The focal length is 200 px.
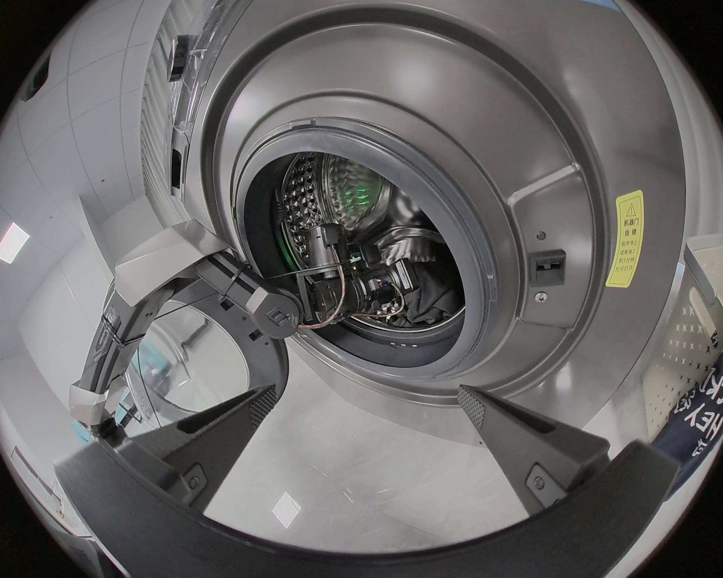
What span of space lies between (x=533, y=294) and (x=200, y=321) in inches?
17.40

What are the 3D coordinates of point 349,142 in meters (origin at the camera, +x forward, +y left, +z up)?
(0.098, 0.007, 0.086)

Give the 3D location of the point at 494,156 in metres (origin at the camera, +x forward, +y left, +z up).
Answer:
(0.073, -0.065, 0.065)

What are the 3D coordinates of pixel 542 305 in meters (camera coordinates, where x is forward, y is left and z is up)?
(0.101, -0.120, -0.011)

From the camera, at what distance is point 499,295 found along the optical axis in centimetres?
11.5

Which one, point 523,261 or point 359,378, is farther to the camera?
point 359,378

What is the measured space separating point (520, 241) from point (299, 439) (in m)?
0.776

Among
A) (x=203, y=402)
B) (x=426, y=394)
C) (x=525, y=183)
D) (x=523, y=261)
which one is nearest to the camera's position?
(x=525, y=183)

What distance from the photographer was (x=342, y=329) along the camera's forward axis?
0.358 meters

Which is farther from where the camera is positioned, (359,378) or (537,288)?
(359,378)

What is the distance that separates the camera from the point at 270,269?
0.991ft

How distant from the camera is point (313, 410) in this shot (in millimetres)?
636

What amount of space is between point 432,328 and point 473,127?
257 millimetres

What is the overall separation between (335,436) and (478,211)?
672 millimetres

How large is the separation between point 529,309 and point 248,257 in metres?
0.336

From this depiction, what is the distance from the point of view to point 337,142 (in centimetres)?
10.2

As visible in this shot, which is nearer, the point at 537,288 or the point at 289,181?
the point at 537,288

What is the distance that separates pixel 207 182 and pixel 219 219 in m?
0.066

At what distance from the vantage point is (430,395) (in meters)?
0.266

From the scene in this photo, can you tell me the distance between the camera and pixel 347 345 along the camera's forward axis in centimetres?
33.3

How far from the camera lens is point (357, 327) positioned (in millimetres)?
358

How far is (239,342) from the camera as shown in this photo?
1.060ft

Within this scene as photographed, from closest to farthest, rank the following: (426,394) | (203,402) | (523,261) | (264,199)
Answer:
(523,261), (264,199), (426,394), (203,402)
